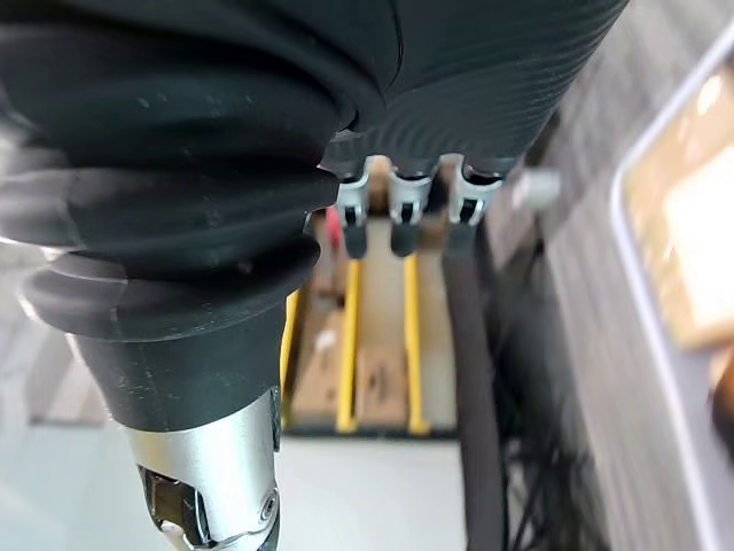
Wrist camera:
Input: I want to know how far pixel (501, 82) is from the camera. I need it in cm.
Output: 6.8 centimeters
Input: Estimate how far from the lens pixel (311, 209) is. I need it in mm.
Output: 60 millimeters
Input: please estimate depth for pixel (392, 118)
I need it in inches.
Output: 3.2 inches
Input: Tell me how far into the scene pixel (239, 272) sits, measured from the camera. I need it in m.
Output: 0.057 meters
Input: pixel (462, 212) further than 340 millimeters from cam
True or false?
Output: false
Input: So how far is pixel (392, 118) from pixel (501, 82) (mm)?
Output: 24 millimeters
